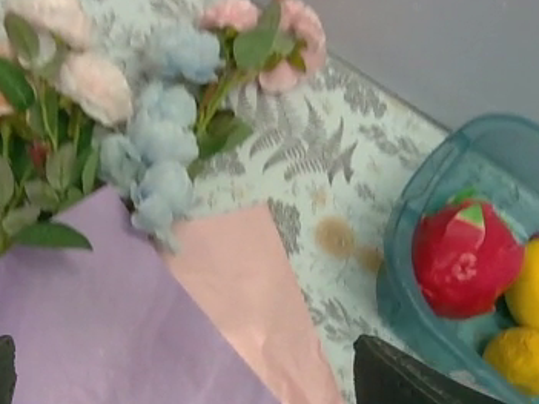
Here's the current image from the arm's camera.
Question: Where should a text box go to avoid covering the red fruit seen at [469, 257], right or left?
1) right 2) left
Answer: 2)

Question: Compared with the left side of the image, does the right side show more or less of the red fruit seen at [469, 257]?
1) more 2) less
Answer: 1)

